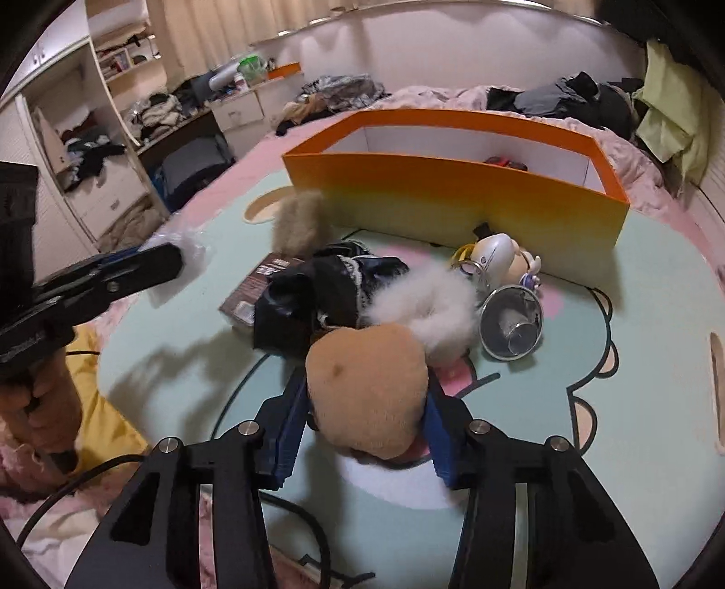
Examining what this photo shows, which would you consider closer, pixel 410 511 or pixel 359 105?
pixel 410 511

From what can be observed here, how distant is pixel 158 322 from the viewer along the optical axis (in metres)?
0.199

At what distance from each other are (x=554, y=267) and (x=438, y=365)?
0.330 feet

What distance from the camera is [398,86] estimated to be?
1095 mm

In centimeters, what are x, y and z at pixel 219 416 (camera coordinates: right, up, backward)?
(-7.9, -6.3, -13.4)

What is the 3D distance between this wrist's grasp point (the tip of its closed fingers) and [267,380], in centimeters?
5.4

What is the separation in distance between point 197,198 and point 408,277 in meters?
1.031

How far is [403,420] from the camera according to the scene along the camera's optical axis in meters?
0.094

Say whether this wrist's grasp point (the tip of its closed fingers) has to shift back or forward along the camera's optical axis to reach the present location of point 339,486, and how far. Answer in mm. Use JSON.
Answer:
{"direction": "back", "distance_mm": 27}

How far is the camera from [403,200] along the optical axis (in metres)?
0.166

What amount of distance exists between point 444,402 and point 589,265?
0.415ft

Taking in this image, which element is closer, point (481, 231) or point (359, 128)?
point (481, 231)

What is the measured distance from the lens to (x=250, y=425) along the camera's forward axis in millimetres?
75

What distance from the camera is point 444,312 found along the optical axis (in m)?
0.118

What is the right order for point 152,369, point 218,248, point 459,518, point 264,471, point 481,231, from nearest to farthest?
point 264,471 < point 459,518 < point 481,231 < point 152,369 < point 218,248

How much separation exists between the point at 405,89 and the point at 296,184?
95.0 centimetres

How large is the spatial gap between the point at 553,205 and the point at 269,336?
0.156 meters

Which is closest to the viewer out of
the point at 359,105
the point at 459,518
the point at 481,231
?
the point at 459,518

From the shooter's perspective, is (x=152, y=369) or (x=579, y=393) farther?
(x=152, y=369)

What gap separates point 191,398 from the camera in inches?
5.68

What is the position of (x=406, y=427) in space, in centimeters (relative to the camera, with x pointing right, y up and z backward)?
(1.7, -4.5, -9.4)

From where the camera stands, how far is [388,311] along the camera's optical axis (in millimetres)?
124

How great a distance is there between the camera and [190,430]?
0.130 meters

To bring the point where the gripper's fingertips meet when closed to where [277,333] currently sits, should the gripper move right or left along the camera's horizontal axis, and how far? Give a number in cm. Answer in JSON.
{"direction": "left", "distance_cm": 3.8}

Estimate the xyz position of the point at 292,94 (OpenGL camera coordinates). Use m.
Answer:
(-0.373, 1.160, -1.192)

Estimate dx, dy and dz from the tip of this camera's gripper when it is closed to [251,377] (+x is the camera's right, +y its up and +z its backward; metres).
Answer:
(-0.063, -0.005, -0.018)
